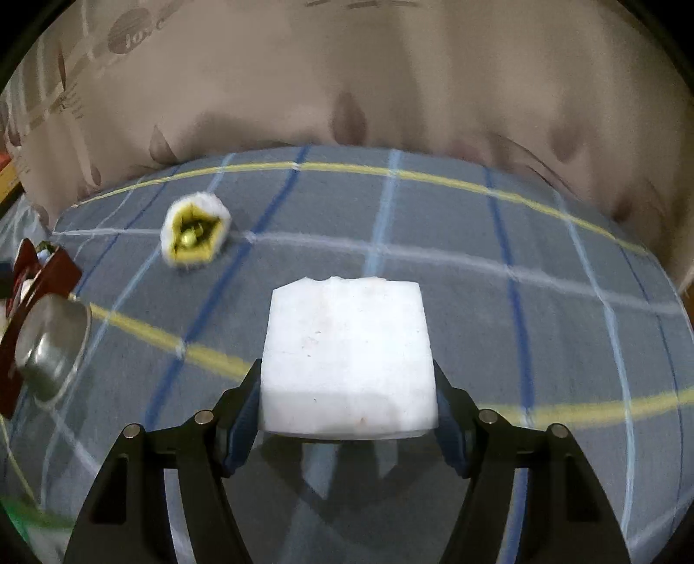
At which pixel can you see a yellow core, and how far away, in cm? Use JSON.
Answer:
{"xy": [195, 234], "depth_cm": 18.0}

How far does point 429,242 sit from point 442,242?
0.42 inches

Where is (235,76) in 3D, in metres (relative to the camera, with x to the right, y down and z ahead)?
(-0.131, -0.258, 0.217)

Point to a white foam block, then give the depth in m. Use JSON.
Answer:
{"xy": [347, 360], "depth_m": 0.098}

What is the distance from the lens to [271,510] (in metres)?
0.09

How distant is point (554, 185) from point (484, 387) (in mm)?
301

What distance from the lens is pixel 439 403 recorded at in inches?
3.42

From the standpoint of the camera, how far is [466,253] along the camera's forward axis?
0.609ft

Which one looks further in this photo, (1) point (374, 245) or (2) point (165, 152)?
(2) point (165, 152)

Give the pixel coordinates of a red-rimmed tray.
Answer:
[57,269]

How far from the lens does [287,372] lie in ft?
0.31

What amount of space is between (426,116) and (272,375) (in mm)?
285

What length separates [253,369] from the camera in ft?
0.32

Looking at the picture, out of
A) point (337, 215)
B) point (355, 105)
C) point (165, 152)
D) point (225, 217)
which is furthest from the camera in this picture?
point (165, 152)

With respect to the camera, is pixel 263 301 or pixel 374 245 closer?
pixel 263 301

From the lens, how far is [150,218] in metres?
0.25

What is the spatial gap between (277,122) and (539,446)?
36.2cm

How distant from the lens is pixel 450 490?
92 mm

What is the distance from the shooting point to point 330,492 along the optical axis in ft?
0.32

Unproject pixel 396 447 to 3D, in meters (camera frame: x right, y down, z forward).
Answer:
(0.023, 0.071, 0.109)

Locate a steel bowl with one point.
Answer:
(52,347)

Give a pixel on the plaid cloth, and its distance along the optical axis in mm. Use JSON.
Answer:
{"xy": [542, 312], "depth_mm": 149}
